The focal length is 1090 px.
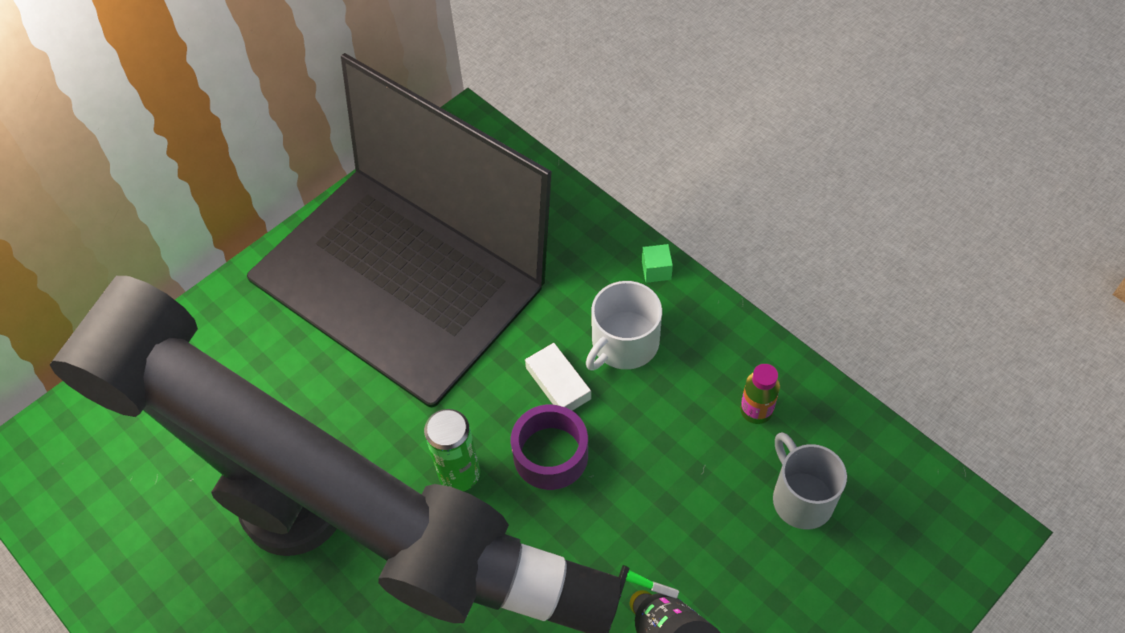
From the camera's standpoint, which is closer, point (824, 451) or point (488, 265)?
point (824, 451)

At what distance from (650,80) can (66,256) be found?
5.842 ft

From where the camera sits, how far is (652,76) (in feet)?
9.39

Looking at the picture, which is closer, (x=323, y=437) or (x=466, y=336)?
(x=323, y=437)

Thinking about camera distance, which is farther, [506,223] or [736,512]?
[506,223]

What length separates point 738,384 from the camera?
4.742 feet

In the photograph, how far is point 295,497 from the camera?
110.0cm

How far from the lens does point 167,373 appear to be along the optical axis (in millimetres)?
1079

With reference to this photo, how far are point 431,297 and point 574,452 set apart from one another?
1.003 ft

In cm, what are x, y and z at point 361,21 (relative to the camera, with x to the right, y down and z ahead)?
(-28.0, -41.0, 151.8)

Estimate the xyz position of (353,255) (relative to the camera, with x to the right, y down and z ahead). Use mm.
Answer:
(-298, -87, 1562)

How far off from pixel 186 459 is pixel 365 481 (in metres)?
0.43

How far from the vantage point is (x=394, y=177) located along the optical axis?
1.58 m

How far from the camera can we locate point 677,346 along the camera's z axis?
1479 millimetres

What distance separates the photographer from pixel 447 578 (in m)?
1.07

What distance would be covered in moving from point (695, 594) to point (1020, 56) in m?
2.12

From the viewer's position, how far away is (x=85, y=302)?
146.5cm
